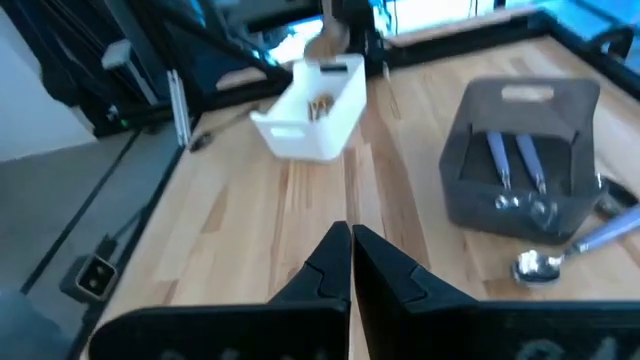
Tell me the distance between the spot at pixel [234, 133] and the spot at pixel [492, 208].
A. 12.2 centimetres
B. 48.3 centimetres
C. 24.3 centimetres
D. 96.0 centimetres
B
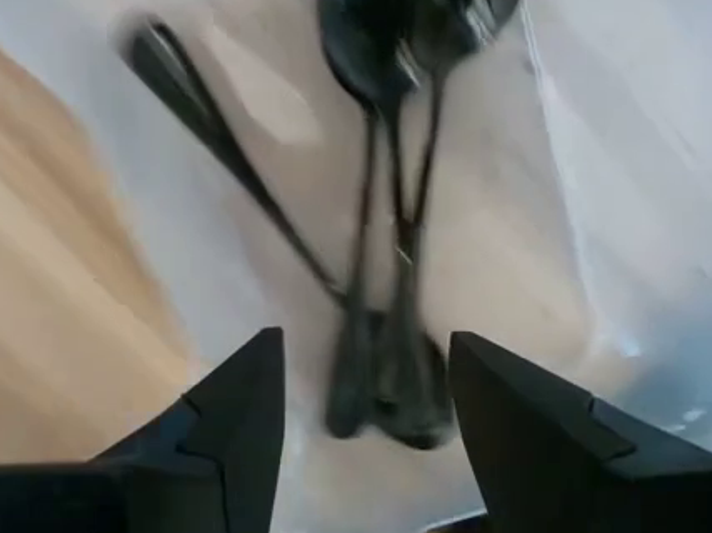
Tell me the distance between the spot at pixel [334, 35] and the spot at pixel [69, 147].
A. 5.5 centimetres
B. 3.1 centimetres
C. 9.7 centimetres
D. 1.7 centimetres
C
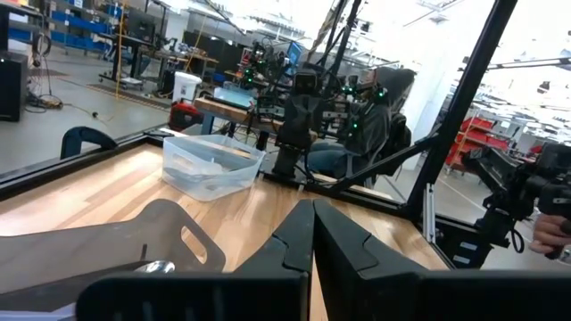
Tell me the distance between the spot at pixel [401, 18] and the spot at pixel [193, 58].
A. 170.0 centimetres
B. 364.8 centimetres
B
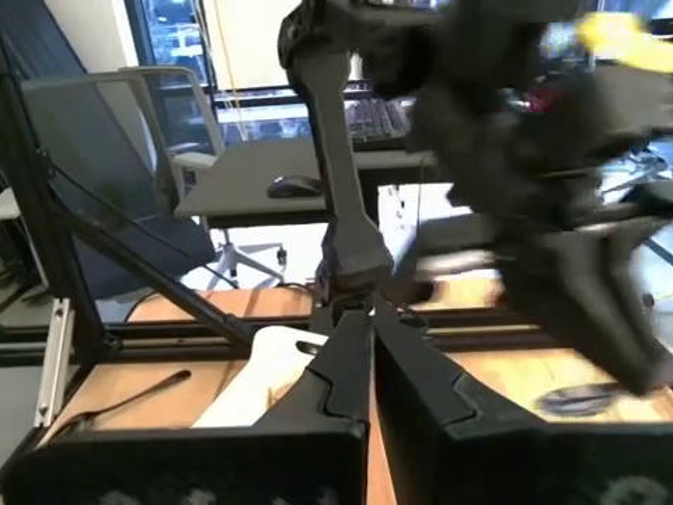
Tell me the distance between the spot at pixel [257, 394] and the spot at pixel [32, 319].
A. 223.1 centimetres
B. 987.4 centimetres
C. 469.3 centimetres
A
